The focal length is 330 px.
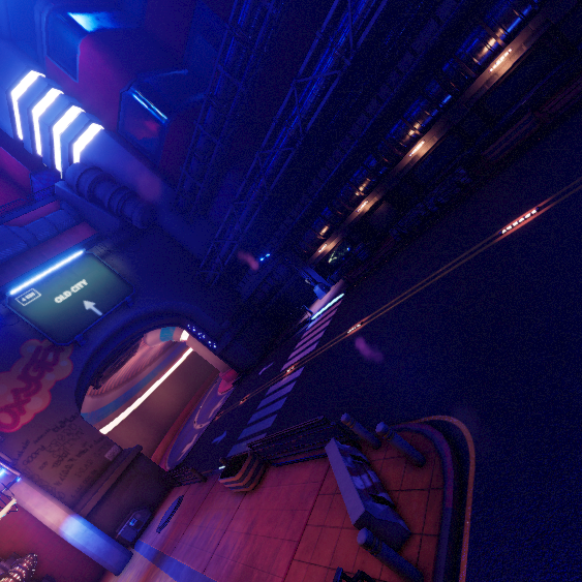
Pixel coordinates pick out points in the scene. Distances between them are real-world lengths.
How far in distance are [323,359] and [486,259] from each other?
29.5ft

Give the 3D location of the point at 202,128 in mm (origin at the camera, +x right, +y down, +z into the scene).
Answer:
(-7202, -13198, 27512)

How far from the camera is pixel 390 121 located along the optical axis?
18463mm

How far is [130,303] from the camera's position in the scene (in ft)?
98.6

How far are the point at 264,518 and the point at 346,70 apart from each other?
810 inches

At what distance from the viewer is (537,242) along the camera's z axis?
8.29m

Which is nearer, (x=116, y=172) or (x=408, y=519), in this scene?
(x=408, y=519)

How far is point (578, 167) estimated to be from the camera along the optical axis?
9.20 metres

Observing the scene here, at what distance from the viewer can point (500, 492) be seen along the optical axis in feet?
15.1

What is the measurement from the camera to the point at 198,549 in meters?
11.7

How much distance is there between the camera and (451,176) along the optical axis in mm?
16645

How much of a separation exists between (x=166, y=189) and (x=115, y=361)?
18.2m

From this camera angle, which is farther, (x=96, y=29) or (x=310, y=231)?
(x=96, y=29)

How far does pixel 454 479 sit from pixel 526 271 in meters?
5.31

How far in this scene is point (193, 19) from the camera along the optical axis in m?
32.7

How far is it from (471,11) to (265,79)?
22441 millimetres

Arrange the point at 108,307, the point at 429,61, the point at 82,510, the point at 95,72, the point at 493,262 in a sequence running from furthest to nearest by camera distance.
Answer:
the point at 95,72
the point at 108,307
the point at 82,510
the point at 429,61
the point at 493,262

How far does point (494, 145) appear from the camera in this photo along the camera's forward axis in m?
14.4

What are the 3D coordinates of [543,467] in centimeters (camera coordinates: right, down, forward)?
(346, 242, 438)

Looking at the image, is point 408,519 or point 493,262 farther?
point 493,262

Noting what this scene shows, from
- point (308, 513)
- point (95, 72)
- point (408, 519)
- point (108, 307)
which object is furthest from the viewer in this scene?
point (95, 72)

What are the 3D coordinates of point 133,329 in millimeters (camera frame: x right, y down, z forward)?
(-14965, 3691, 31960)

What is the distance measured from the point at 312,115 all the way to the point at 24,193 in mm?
39739
